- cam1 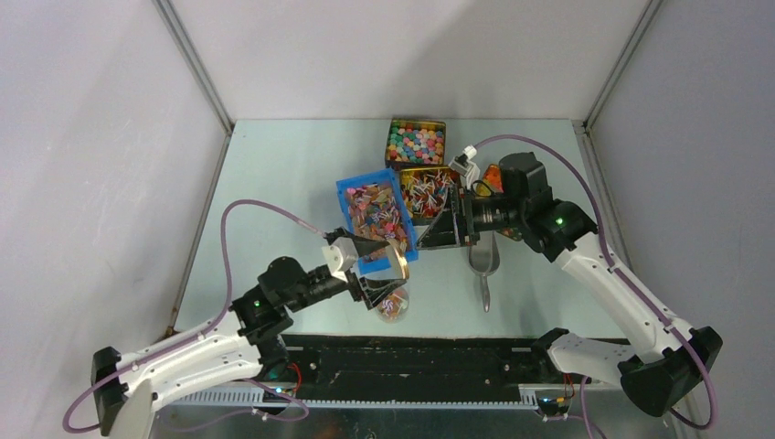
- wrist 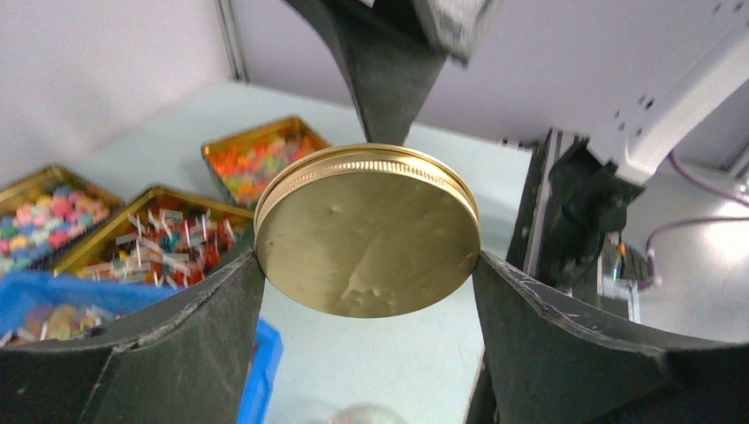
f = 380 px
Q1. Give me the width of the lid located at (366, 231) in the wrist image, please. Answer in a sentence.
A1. It measures about 75 millimetres.

